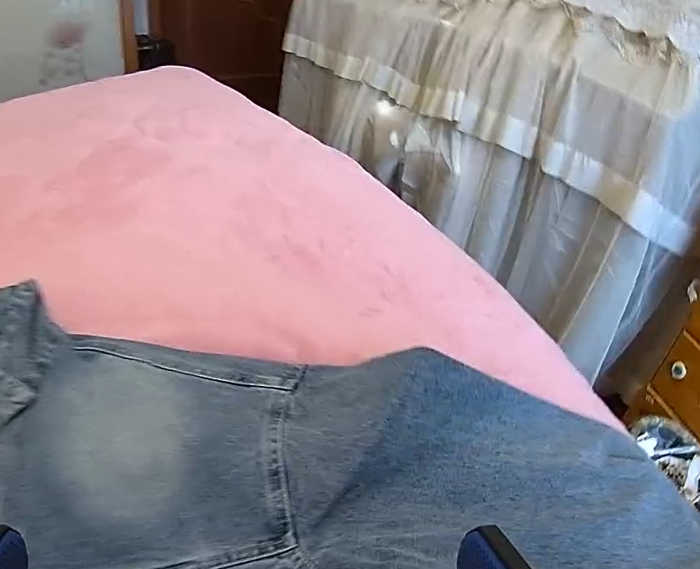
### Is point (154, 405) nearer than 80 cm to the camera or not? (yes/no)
Yes

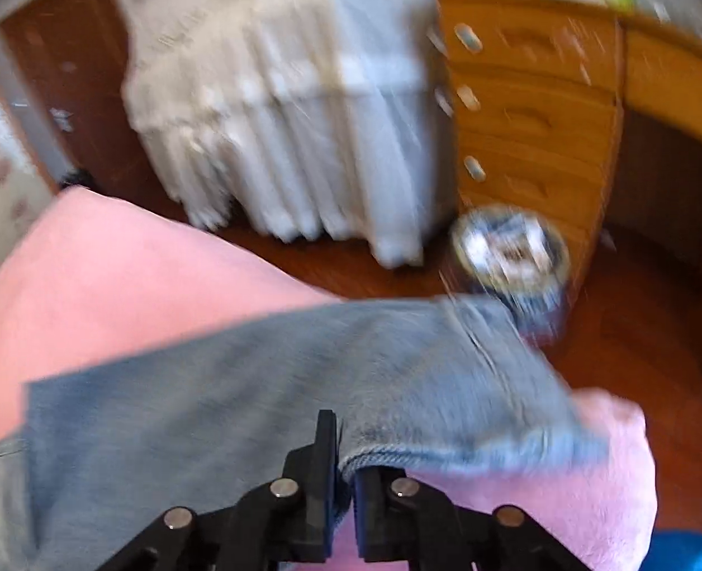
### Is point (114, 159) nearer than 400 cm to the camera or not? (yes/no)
Yes

